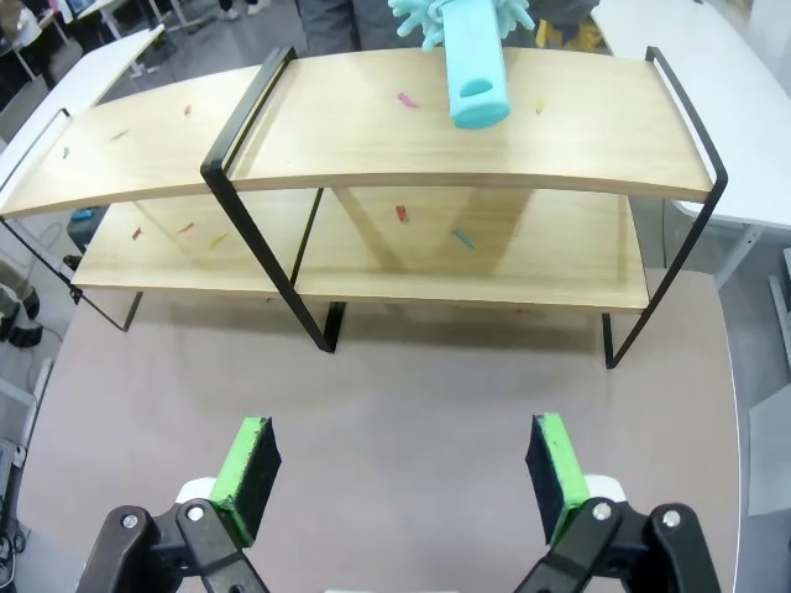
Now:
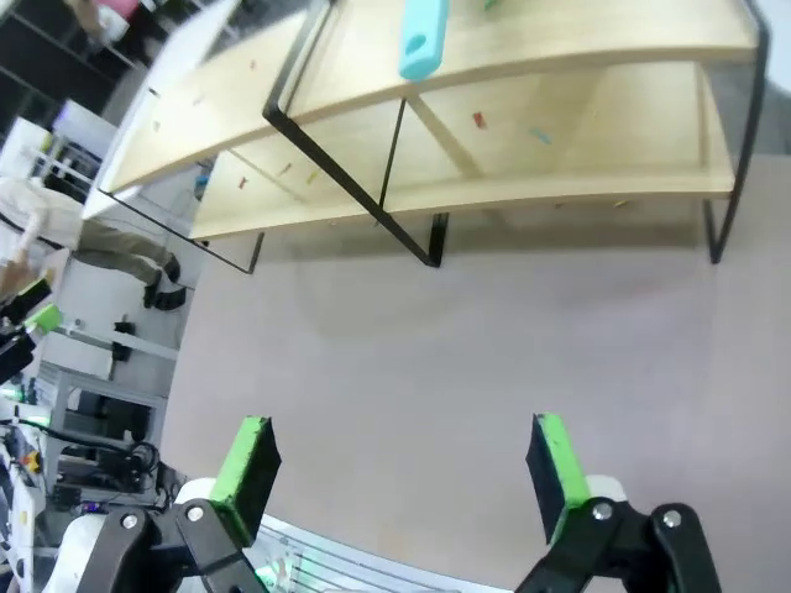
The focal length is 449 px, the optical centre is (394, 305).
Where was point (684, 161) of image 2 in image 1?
[603, 278]
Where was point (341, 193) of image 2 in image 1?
[248, 265]
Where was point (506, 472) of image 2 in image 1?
[401, 565]
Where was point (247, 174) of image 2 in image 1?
[143, 226]
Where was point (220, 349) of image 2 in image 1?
[88, 408]
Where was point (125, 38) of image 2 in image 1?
[32, 46]
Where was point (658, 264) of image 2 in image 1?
[555, 369]
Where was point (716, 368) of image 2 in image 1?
[609, 466]
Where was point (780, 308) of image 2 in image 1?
[671, 410]
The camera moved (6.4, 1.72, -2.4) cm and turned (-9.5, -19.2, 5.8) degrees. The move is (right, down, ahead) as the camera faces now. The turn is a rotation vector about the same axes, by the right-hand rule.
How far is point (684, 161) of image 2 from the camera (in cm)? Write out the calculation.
Same point in image 1: (603, 278)
Lens distortion: too large to triangulate
Estimated depth ≈ 36.2 cm
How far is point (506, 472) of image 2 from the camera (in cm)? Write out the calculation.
Same point in image 1: (401, 565)
Lens distortion: too large to triangulate
Estimated depth ≈ 51.7 cm
